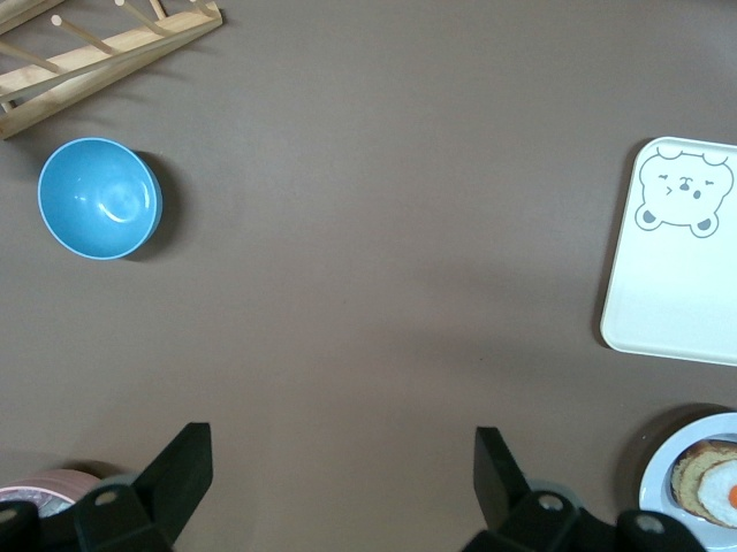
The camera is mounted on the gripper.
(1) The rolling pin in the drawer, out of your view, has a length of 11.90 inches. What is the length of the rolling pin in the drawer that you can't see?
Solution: The rolling pin in the drawer is 11.90 inches long.
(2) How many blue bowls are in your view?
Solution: One blue bowl.
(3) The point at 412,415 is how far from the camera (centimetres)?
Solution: 58.1
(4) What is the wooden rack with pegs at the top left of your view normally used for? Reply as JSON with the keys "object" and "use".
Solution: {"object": "wooden rack with pegs", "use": "holding dishes upright to dry or store them"}
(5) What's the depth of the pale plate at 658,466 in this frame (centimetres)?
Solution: 55.7
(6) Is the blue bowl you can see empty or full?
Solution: The blue bowl is empty.
